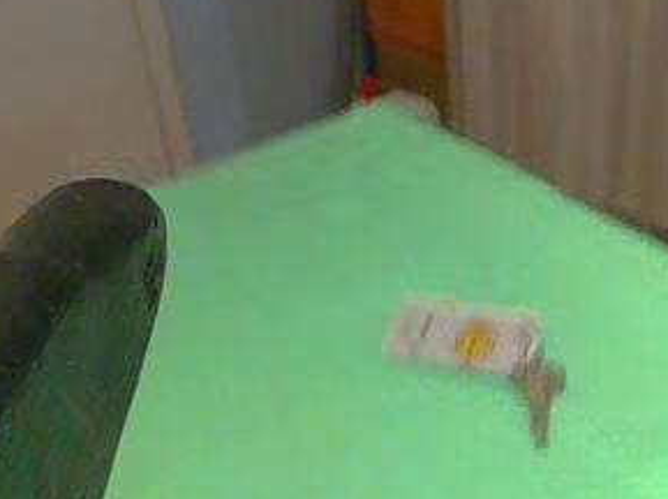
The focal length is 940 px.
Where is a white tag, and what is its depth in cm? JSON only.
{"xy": [456, 336], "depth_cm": 50.8}
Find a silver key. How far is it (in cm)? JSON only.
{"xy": [537, 382], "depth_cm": 47.4}
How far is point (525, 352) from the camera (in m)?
0.492
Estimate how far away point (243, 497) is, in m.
0.429
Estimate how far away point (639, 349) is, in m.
0.488
